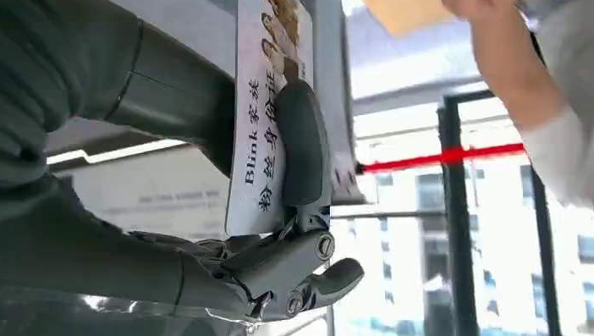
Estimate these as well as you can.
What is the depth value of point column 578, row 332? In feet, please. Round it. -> 9
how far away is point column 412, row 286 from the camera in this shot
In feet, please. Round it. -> 11
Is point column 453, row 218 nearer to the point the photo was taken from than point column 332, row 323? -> yes
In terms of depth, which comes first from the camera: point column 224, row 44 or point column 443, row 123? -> point column 224, row 44
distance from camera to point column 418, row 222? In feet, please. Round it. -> 12
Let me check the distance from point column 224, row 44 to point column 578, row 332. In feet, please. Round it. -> 11
